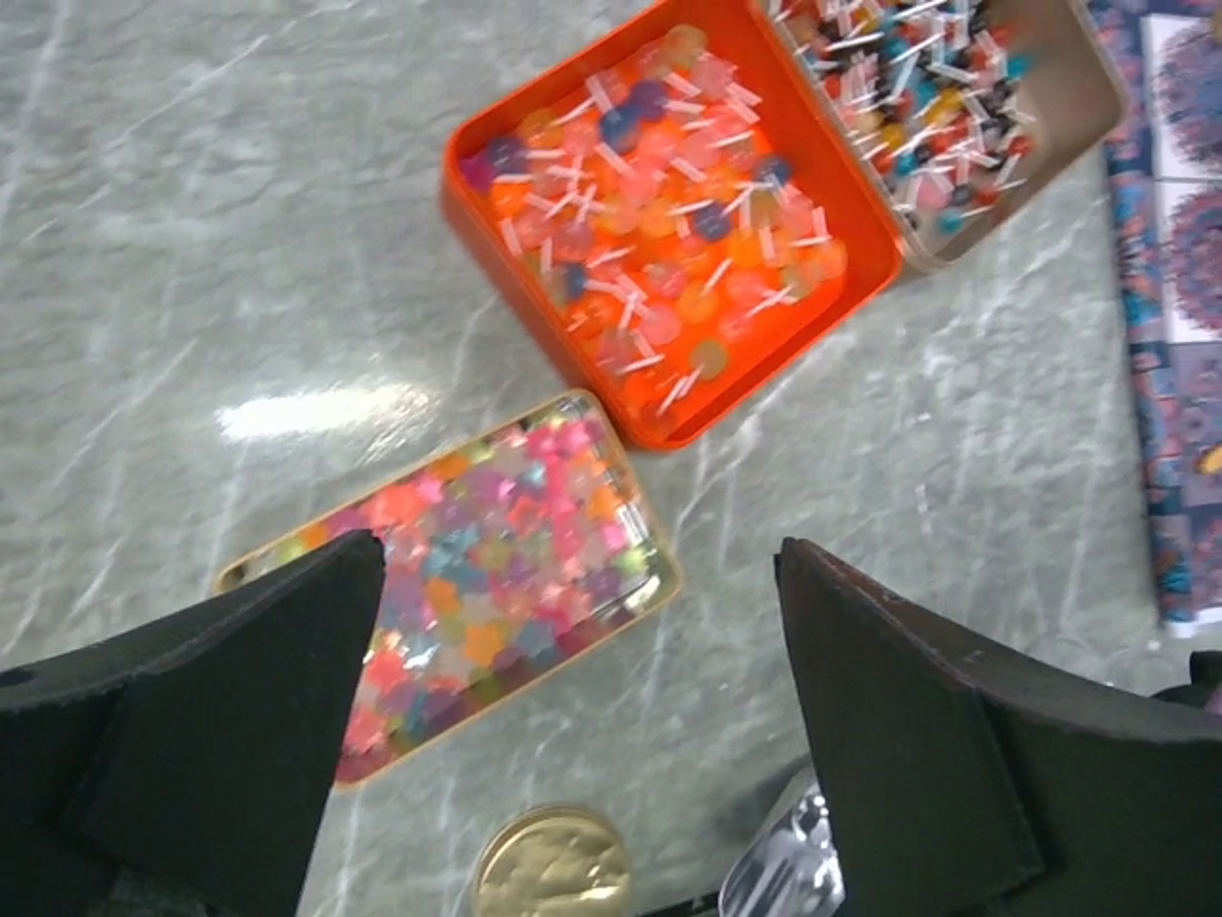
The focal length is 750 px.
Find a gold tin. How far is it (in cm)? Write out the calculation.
Location: (558, 860)
Opposite edges: (480, 861), (627, 861)
Apparent span = 627 - 480 = 147 px
True span ≈ 8.1 cm
Depth = focal length * true span / apparent span = 750 * 8.1 / 147 = 41.3 cm
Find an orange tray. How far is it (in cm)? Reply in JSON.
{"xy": [829, 176], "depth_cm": 41.2}
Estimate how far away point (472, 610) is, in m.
0.382
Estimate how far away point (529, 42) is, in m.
0.405
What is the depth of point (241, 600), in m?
0.103
